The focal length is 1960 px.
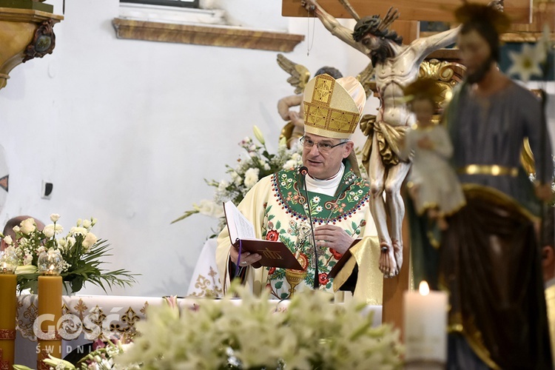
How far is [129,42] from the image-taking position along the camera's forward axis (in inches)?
607

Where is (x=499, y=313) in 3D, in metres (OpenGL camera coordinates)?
(0.37, -0.22, -3.31)

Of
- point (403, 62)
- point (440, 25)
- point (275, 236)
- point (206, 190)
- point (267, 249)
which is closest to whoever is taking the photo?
point (403, 62)

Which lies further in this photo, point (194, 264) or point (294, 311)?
point (194, 264)

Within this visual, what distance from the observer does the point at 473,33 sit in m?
3.42

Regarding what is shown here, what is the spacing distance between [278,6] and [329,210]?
652 centimetres

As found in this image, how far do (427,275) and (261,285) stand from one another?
20.0ft

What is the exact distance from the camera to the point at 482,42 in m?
3.42

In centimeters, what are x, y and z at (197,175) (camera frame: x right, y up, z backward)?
(-64, 8, -1584)

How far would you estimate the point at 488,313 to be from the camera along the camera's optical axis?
3.31 metres

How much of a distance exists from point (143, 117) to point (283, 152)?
110 inches

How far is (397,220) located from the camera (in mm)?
5730

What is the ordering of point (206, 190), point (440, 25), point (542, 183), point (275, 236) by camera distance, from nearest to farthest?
point (542, 183), point (275, 236), point (440, 25), point (206, 190)

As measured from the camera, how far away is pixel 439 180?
3309 mm

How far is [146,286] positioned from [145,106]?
4.69ft

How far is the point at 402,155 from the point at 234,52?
12596mm

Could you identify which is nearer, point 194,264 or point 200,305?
point 200,305

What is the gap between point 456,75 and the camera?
21.5 ft

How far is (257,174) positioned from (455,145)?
9.26 m

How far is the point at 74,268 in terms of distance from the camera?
328 inches

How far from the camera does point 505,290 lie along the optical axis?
3.32 m

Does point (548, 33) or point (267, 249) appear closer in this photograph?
point (548, 33)

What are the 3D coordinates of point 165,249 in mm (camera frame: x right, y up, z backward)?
(-893, -510, -15641)
